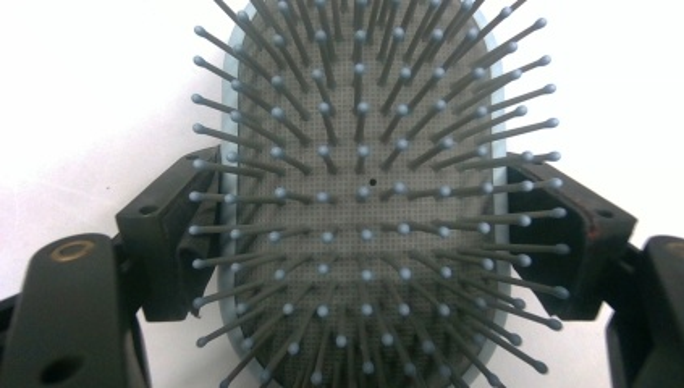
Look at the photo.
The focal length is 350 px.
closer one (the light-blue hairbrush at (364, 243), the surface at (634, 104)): The light-blue hairbrush at (364, 243).
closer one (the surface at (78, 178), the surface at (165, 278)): The surface at (165, 278).
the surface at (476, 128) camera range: 0.083 metres.
